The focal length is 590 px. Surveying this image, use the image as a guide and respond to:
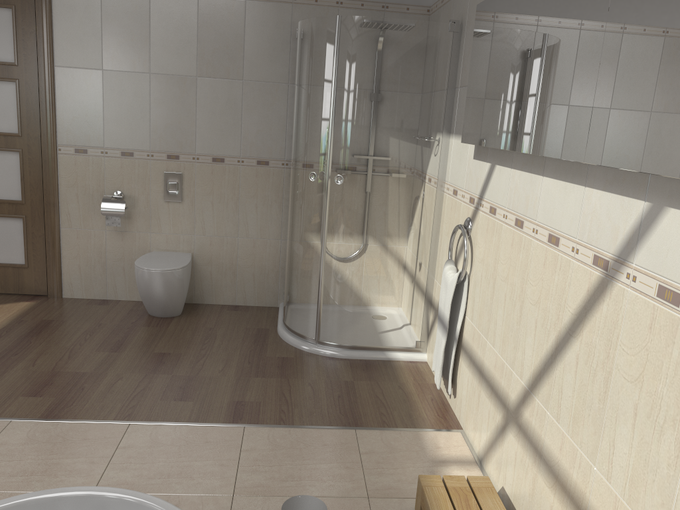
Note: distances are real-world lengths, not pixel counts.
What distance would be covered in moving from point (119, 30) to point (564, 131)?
3144mm

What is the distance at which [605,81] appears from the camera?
58.1 inches

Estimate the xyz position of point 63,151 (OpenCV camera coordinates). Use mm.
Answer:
(-1850, -691, 3939)

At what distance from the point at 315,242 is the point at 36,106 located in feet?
6.93

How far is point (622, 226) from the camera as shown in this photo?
1517 millimetres

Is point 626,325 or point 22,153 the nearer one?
point 626,325

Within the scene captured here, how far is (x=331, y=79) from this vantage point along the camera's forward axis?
3.20 m

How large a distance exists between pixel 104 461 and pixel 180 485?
1.15ft

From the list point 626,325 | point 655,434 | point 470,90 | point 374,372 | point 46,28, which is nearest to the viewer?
point 655,434

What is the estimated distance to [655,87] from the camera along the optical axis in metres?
1.27

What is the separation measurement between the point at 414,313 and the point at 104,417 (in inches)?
68.7

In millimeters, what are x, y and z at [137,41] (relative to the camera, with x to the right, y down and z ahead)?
(-1316, -1385, 3819)

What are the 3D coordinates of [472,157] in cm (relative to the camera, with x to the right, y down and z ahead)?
(63, -47, 282)

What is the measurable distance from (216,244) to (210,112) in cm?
90

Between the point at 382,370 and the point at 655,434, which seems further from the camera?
the point at 382,370

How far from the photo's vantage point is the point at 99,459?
7.59ft

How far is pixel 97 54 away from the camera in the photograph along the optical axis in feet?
12.5

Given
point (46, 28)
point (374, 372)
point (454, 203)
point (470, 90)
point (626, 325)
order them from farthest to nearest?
point (46, 28) > point (374, 372) > point (454, 203) > point (470, 90) > point (626, 325)

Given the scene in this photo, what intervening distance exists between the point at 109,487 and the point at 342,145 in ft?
6.60

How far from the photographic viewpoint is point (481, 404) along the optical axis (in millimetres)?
2509

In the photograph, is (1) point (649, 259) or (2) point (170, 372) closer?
(1) point (649, 259)

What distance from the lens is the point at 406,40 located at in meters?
3.10

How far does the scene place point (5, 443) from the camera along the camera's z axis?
7.79 feet
